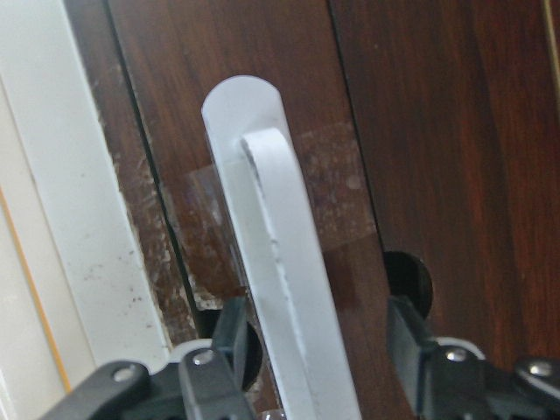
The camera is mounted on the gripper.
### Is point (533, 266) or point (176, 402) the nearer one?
Point (176, 402)

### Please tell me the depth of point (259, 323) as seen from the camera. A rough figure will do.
6 inches

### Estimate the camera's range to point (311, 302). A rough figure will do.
5 inches

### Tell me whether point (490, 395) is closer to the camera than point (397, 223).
Yes

